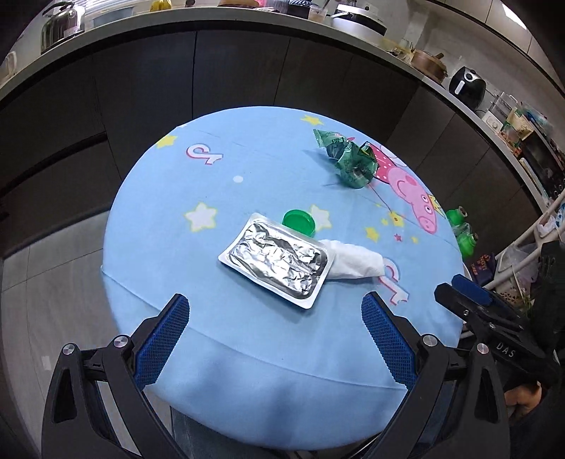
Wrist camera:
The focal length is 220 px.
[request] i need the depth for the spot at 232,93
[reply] 664 mm
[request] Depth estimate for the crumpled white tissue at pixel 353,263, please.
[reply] 214 mm
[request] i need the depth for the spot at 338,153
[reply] 314 mm
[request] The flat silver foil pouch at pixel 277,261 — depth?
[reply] 200 mm
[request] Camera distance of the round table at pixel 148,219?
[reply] 210 mm
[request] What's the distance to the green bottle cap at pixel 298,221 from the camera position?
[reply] 245 mm
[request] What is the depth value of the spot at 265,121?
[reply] 364 mm
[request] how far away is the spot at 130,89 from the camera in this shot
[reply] 451 mm
